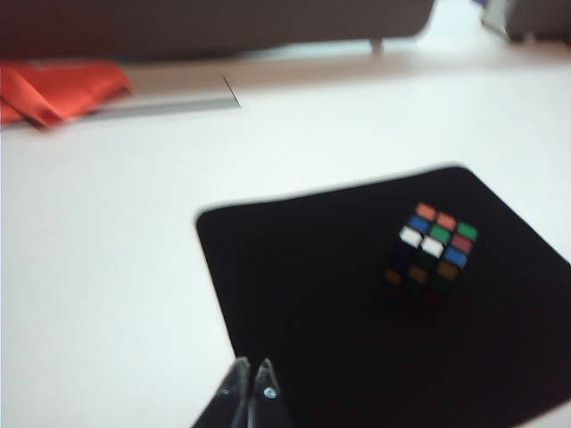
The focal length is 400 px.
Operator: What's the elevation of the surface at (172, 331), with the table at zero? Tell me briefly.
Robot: It's 0.0 centimetres up.
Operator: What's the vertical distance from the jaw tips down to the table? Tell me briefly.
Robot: I'd estimate 22.1 centimetres.
